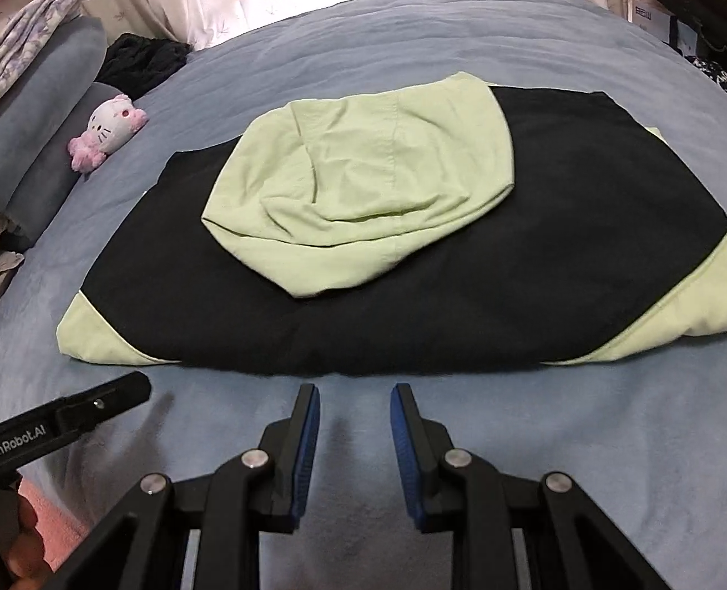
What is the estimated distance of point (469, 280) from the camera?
0.159m

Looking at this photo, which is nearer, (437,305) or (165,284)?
(437,305)

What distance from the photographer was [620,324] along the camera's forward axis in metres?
0.129

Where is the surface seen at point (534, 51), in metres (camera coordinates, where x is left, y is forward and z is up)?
(-0.266, 0.375, 0.378)

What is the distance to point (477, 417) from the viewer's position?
5.63 inches

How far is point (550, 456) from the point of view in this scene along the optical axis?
12.3cm

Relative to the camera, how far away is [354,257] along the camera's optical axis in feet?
0.597

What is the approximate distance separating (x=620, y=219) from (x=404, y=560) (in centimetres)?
21.5

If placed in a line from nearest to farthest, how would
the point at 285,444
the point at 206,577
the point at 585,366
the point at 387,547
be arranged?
the point at 206,577 → the point at 285,444 → the point at 387,547 → the point at 585,366

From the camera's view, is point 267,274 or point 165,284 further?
point 165,284

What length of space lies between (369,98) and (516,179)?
18.7 cm

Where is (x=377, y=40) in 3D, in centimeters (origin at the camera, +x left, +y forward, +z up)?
(-2.9, 50.4, 47.7)

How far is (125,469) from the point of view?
6.46 inches

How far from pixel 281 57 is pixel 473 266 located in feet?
2.267

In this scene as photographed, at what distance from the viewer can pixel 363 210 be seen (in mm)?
210

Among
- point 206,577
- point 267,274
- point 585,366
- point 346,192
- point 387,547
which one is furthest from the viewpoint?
point 346,192

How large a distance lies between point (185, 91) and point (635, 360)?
0.999 metres

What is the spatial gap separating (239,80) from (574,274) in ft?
2.345

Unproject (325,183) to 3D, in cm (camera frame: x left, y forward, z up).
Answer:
(2.9, 25.2, 8.6)

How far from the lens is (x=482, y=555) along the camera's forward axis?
0.147 feet

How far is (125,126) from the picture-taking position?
1.953ft

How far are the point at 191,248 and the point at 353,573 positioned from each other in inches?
9.83

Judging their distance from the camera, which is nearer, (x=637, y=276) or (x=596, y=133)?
(x=637, y=276)
